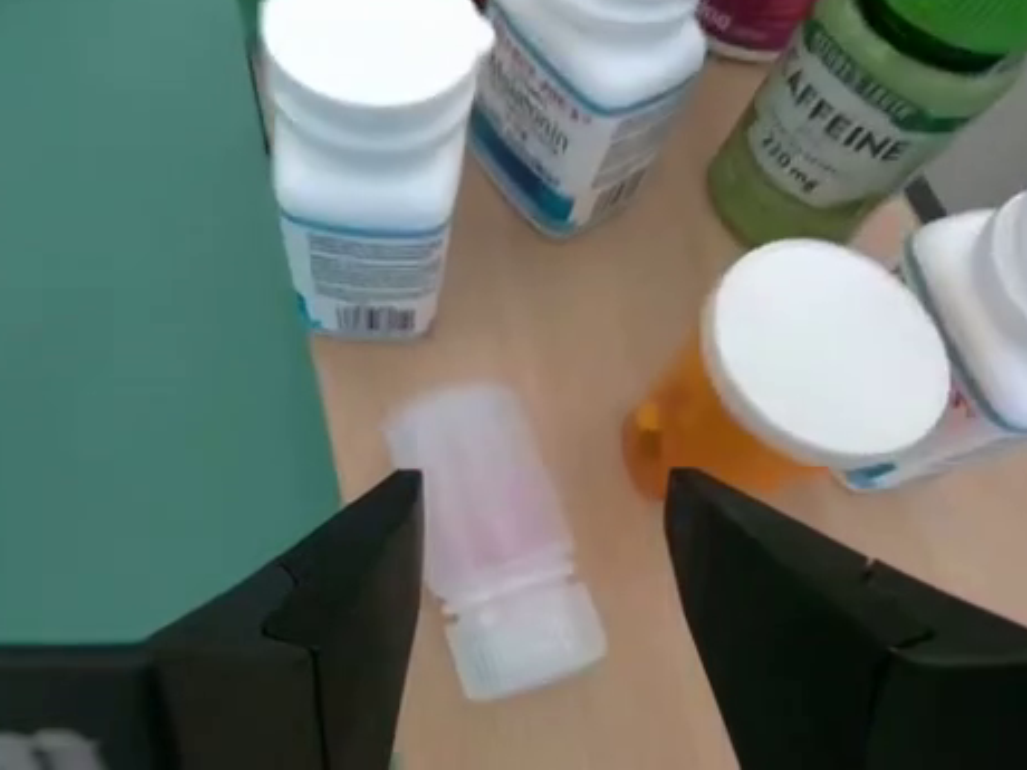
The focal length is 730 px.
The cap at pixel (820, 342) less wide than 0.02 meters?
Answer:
nope
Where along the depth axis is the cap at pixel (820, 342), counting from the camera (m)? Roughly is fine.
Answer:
0.13 meters
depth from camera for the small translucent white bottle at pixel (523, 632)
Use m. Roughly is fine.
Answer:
0.16 meters
